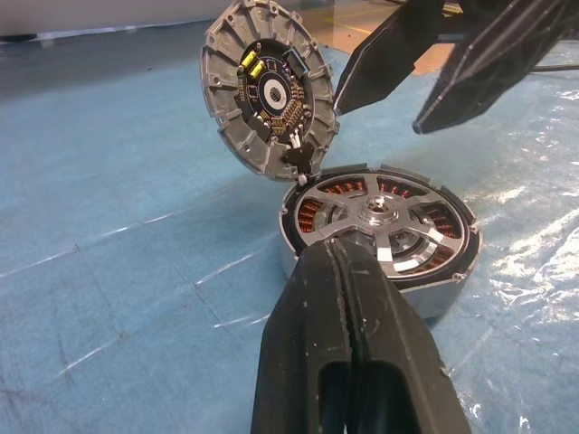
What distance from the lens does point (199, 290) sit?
17.5cm

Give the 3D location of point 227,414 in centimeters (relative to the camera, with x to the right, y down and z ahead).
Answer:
(-2.3, 7.2, 13.1)

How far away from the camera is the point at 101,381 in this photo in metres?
0.140

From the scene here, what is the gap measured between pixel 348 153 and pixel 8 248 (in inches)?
9.10

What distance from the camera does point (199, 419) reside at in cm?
12.9

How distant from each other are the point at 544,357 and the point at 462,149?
0.608 feet

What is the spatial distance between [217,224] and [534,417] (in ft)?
0.573

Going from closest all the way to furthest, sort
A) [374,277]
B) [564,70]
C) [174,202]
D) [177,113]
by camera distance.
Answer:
[374,277], [174,202], [177,113], [564,70]

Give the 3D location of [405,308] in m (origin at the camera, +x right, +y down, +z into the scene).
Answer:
(0.023, 0.017, 0.071)

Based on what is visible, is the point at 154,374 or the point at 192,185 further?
the point at 192,185

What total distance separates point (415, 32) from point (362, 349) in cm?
15.2

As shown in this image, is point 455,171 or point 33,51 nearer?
point 455,171

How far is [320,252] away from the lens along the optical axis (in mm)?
84

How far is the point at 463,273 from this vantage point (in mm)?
137

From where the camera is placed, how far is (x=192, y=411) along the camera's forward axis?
13.1cm

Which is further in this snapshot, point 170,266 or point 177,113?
point 177,113

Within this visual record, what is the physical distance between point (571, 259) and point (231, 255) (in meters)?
0.192

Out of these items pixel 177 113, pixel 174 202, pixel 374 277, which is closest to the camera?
pixel 374 277

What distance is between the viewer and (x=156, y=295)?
173 millimetres

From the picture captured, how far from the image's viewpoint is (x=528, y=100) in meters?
0.374

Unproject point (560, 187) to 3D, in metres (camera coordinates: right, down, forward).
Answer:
(0.196, -0.026, 0.251)

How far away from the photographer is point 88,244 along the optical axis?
0.200 metres

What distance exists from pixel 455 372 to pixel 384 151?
7.12 inches
